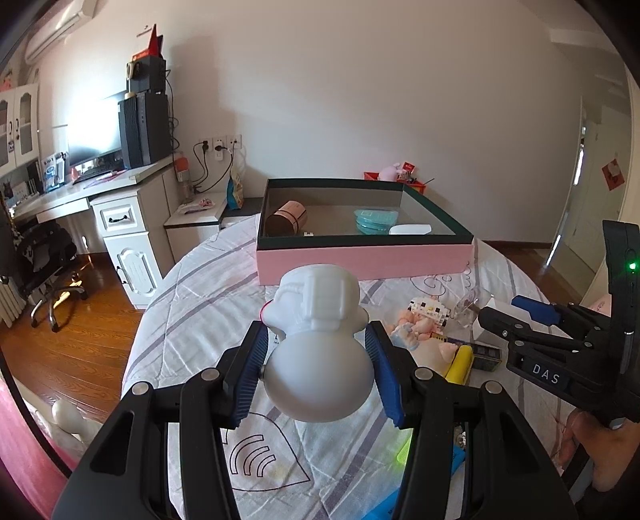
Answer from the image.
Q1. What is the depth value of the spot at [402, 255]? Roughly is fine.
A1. ~11 inches

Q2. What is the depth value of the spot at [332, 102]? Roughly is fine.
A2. ~46 inches

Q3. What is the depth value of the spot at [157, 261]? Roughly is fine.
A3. ~39 inches

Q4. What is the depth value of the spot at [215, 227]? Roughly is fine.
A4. ~43 inches

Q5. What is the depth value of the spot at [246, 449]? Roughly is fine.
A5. ~5 inches

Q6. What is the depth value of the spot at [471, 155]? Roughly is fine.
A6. ~56 inches

